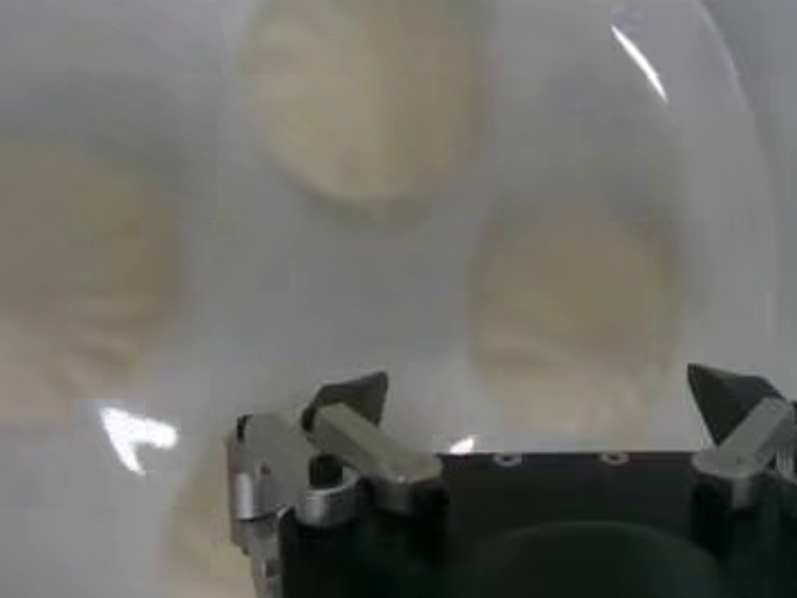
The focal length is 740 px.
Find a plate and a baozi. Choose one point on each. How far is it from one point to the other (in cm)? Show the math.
Plate: at (686, 81), depth ≈ 27.6 cm
Baozi: at (572, 316), depth ≈ 27.3 cm
Gap across the image ≈ 9.7 cm
Depth gap = 27.6 − 27.3 = 0.3 cm
Distance = √(gap across the image² + depth gap²) = √(9.7² + 0.3²) = 9.7 cm
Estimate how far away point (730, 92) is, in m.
0.279
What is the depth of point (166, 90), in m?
0.237
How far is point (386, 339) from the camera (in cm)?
25.7
